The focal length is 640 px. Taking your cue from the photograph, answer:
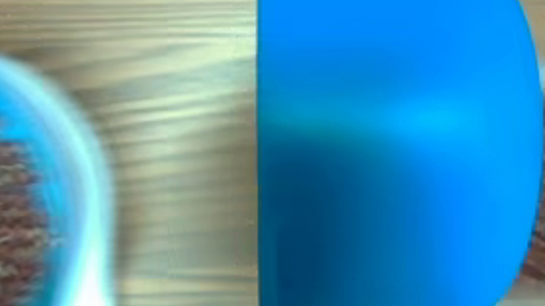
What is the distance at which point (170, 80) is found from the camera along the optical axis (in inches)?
13.13

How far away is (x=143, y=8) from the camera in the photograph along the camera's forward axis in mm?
333

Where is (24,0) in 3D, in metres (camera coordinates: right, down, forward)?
(-0.126, -0.077, 0.331)

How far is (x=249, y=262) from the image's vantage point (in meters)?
0.335

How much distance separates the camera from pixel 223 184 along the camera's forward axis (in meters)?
0.335

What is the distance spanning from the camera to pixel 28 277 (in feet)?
0.924

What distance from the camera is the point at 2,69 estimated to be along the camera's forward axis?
30.5cm

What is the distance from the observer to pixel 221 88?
1.099ft

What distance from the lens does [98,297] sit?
0.311m

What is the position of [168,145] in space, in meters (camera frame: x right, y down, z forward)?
(-0.054, -0.004, 0.334)

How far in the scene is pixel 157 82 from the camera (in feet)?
1.093

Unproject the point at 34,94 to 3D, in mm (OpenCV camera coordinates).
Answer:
(-111, -27, 300)
